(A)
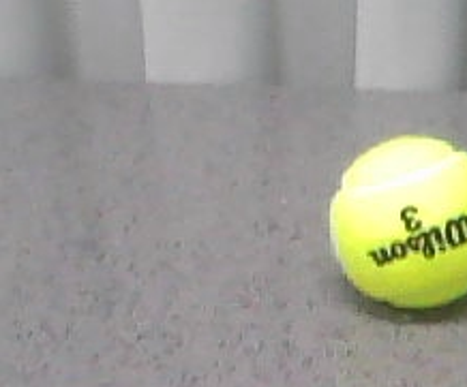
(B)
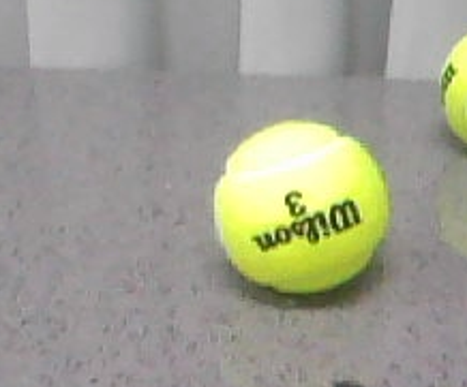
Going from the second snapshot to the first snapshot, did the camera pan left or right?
left
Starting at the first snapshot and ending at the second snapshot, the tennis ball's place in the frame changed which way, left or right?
left
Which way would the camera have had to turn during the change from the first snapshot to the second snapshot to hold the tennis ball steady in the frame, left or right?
left
